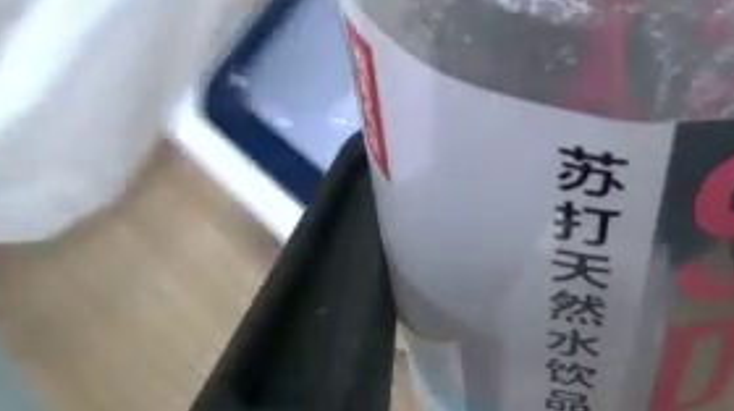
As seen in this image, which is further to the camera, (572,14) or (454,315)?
(454,315)

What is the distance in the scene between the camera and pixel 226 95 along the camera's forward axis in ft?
0.868

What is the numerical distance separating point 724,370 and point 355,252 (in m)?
0.045

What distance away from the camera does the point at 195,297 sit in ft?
1.029

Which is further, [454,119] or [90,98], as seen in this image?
[90,98]

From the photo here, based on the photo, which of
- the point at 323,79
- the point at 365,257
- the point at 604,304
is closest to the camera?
the point at 604,304

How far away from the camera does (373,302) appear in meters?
0.100

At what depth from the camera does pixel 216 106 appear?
26.5 centimetres

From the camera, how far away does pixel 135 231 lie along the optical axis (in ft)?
1.101

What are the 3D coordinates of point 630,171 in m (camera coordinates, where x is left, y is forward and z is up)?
(-0.021, 0.065, 0.003)

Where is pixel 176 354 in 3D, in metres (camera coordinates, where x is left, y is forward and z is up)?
(0.063, 0.307, -0.051)

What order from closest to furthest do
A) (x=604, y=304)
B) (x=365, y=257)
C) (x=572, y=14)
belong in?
(x=572, y=14) < (x=604, y=304) < (x=365, y=257)

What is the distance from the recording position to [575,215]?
0.071 metres

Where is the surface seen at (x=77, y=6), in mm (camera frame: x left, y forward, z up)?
(92, 298, 65)

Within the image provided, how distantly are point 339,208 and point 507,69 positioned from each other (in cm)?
5.2

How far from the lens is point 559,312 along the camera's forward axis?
3.24 inches

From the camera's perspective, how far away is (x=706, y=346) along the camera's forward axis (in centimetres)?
8.4

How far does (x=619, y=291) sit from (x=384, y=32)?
3.2cm

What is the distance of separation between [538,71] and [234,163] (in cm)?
19.9

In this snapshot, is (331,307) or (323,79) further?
(323,79)

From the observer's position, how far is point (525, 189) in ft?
0.233

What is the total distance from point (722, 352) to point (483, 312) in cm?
2.6

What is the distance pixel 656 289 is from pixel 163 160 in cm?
28.6
